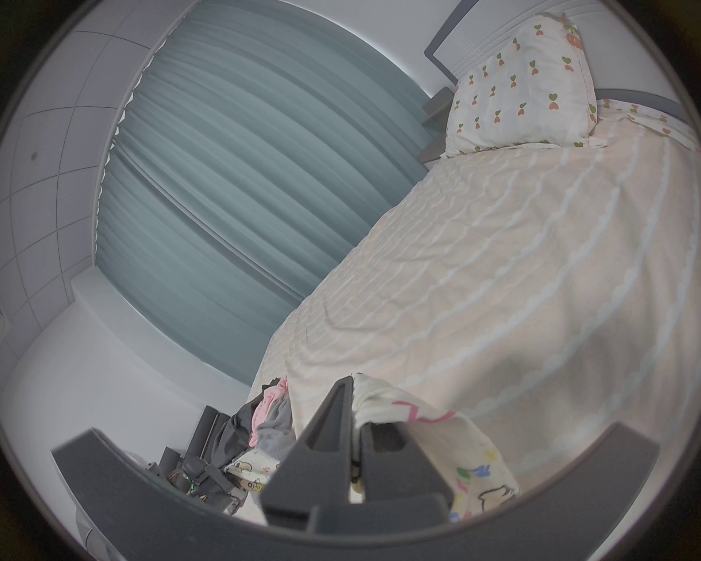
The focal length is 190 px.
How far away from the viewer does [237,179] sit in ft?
3.532

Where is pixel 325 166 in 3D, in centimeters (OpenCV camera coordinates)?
(-15.8, -73.0, 109.3)

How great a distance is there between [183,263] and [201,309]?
48.6 centimetres

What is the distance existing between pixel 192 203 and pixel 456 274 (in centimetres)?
168.1

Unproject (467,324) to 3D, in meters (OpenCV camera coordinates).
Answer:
(0.173, 0.064, 0.248)

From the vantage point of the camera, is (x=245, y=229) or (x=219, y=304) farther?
(x=219, y=304)

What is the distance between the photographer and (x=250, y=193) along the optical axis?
1.132 meters

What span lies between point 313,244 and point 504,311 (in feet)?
4.100

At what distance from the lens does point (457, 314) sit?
273 mm

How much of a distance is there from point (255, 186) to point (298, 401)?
127.1 cm

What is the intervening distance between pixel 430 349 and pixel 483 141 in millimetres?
669

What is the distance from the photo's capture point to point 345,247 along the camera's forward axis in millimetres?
1351

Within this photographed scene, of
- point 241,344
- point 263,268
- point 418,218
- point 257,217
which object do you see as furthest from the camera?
point 241,344

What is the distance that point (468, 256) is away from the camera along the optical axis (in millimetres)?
321

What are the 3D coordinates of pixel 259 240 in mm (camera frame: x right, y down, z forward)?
(-663, -292, 1284)

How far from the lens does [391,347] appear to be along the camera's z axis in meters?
0.349

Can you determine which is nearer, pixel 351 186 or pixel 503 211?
pixel 503 211

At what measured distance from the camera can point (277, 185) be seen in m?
1.127

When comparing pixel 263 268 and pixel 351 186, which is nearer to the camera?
pixel 351 186

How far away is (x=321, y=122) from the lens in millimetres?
958

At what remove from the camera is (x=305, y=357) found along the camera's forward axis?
0.631 meters

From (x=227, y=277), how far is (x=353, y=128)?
1.460 m

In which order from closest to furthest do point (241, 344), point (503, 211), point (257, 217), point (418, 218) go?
point (503, 211) → point (418, 218) → point (257, 217) → point (241, 344)
